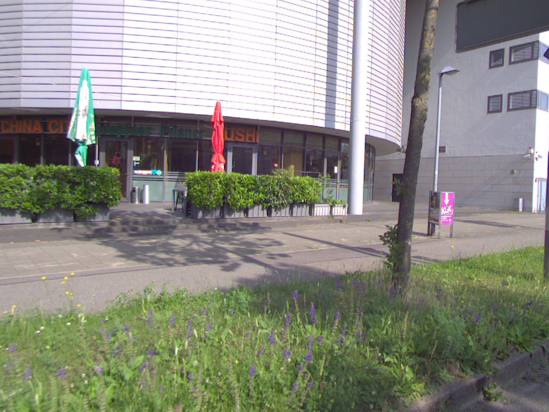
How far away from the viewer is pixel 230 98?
53.6 feet

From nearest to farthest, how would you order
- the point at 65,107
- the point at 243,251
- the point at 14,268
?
the point at 14,268 < the point at 243,251 < the point at 65,107

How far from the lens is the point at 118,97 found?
1565 cm

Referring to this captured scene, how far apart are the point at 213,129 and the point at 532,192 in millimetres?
21438

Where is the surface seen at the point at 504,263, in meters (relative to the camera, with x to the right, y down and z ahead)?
(3.87, 0.93, 7.25)

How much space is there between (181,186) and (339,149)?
9.27 m

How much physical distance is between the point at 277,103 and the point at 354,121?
312 cm

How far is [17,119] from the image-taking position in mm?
17598

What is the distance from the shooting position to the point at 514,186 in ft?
89.4

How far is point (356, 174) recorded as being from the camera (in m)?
16.9

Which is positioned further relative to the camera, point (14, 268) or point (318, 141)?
point (318, 141)

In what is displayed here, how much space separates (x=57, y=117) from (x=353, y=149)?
39.2ft

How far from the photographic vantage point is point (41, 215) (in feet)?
33.9

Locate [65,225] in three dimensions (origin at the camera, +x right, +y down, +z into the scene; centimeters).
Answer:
(-498, 45, 1057)

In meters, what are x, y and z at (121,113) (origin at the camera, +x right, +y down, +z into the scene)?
(-5.95, -3.44, 17.04)

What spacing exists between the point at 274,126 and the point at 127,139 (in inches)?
238

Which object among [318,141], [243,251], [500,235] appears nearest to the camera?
[243,251]

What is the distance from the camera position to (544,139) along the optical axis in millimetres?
26665

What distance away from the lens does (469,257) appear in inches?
312

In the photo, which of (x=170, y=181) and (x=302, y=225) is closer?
(x=302, y=225)

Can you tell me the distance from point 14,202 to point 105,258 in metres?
3.94

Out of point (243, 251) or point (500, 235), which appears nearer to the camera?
point (243, 251)

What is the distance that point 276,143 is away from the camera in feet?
61.9
